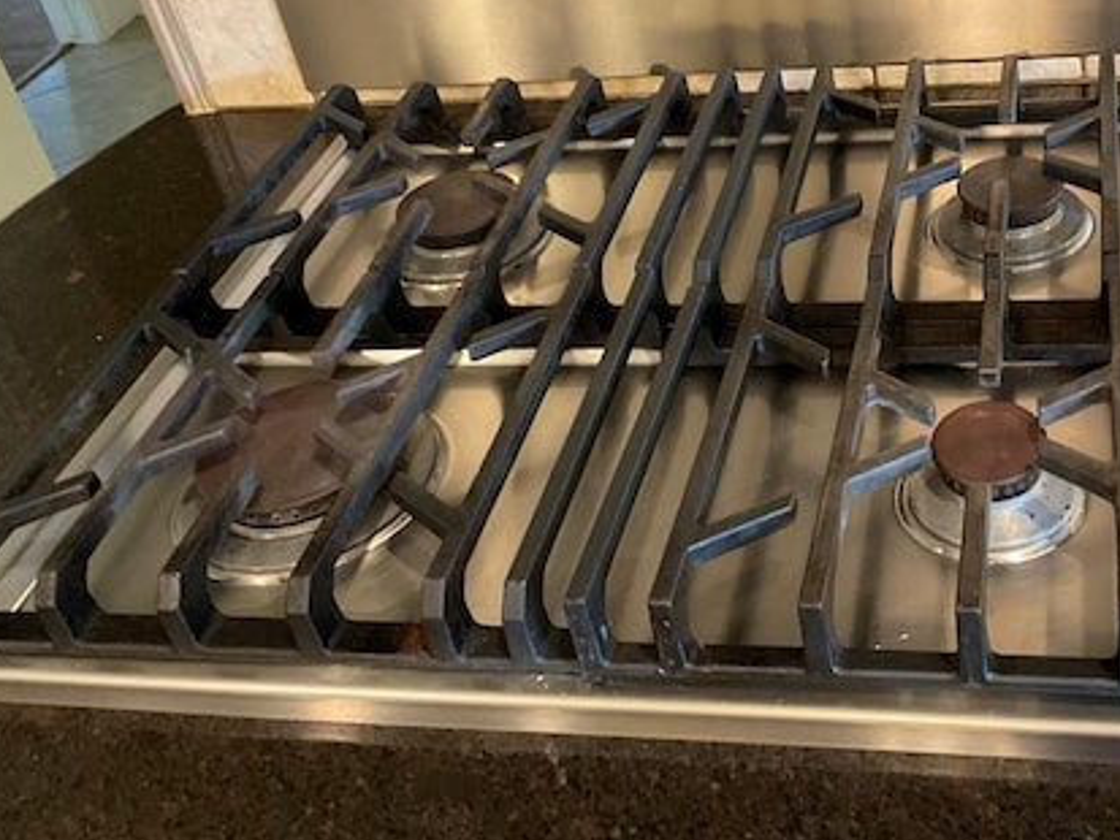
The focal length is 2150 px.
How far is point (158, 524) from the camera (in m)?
1.015
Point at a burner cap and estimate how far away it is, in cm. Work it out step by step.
Location: (280, 459)
Endpoints: (242, 521), (329, 380)
Size in pixels = √((329 − 242)² + (521 − 380)²) = 166 px
Physical size ≈ 7.6 cm
Distance from the camera = focal length × physical size ÷ size in pixels = 2150 × 7.6 ÷ 166 = 98.4 cm
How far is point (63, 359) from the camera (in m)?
1.164
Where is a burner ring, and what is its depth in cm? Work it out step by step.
Location: (299, 502)
Endpoints: (172, 537), (443, 434)
Size in pixels = √((443 − 172)² + (537 − 434)²) = 290 px
Physical size ≈ 13.1 cm
Distance from the camera = focal length × physical size ÷ size in pixels = 2150 × 13.1 ÷ 290 = 97.1 cm
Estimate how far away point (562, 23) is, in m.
1.298
